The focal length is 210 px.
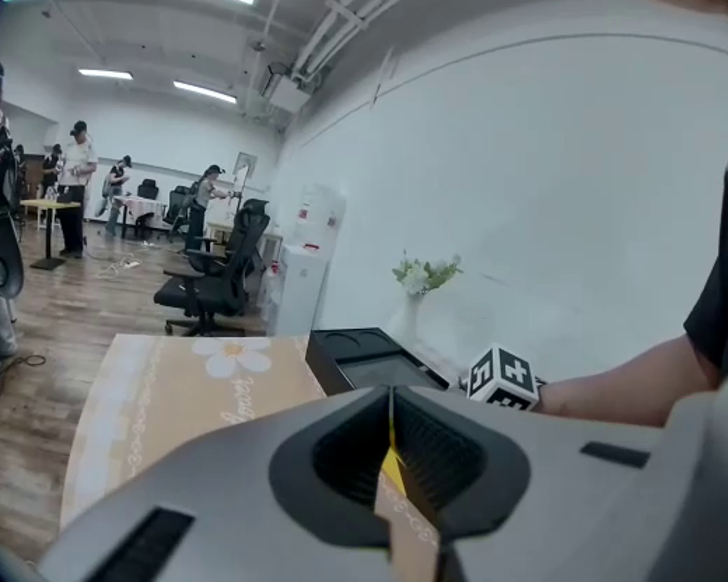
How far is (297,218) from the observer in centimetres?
143.4

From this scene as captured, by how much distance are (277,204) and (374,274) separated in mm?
3165

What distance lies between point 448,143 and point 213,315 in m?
1.81

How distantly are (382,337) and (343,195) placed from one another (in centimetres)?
128.9

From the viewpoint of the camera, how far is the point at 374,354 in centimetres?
46.2

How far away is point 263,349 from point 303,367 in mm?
108

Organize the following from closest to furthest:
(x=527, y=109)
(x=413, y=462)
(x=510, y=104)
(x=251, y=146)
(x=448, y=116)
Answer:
(x=413, y=462), (x=527, y=109), (x=510, y=104), (x=448, y=116), (x=251, y=146)

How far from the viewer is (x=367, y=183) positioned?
1.26 m

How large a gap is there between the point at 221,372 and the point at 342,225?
125.7cm

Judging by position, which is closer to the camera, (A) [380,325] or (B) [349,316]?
(A) [380,325]

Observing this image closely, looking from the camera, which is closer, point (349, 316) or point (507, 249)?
point (507, 249)

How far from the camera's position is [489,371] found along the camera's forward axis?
8.66 inches

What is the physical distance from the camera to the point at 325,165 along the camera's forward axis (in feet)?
6.17

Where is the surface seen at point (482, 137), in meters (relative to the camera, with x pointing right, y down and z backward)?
(0.458, -0.613, -0.647)

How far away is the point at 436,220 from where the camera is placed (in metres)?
0.82

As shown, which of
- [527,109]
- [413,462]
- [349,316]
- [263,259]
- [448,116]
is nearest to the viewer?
[413,462]

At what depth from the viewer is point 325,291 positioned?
1.55m

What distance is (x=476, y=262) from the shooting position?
0.67m

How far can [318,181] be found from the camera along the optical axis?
6.488 ft

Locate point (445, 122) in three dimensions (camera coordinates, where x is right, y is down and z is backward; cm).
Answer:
(37.4, -80.5, -79.1)

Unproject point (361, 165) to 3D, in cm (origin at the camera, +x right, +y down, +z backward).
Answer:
(-2.7, -87.1, -133.8)

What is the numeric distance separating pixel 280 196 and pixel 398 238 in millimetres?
3193
